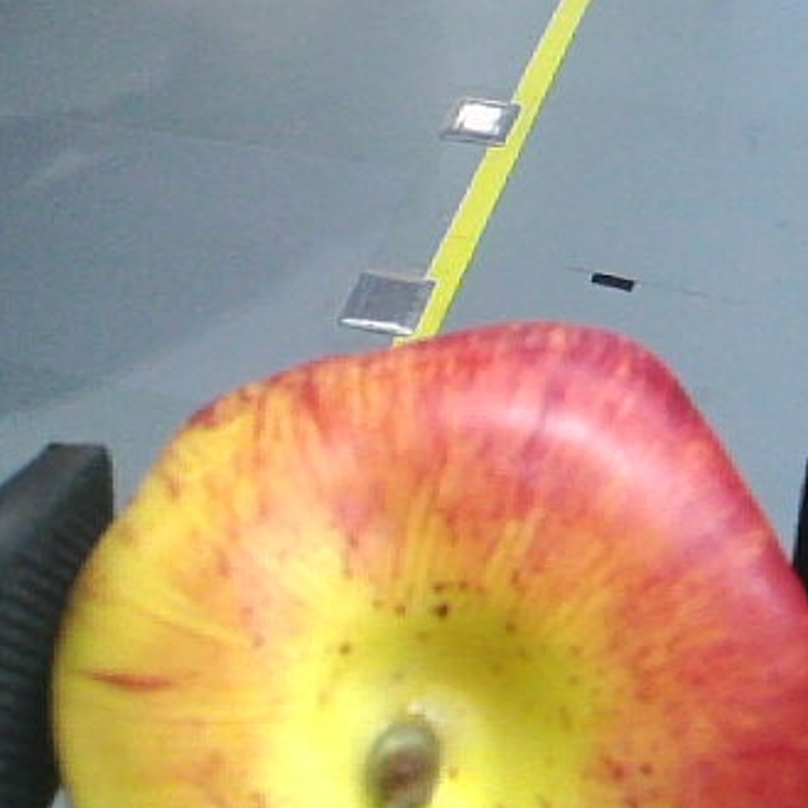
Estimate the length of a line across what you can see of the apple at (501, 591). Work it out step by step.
True span ≈ 6.0 cm
Edges: (74, 591), (804, 591)
Span in pixels = 804 - 74 = 730 px
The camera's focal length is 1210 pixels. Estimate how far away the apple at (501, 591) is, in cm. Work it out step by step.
Depth = focal length × true span / span in pixels = 1210 × 6.0 / 730 = 9.9 cm
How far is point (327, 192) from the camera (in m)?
1.974
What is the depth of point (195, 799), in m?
0.092
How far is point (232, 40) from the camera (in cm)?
233.3
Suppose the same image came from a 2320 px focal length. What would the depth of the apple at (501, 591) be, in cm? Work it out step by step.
Depth = focal length × true span / span in pixels = 2320 × 6.0 / 730 = 19.1 cm
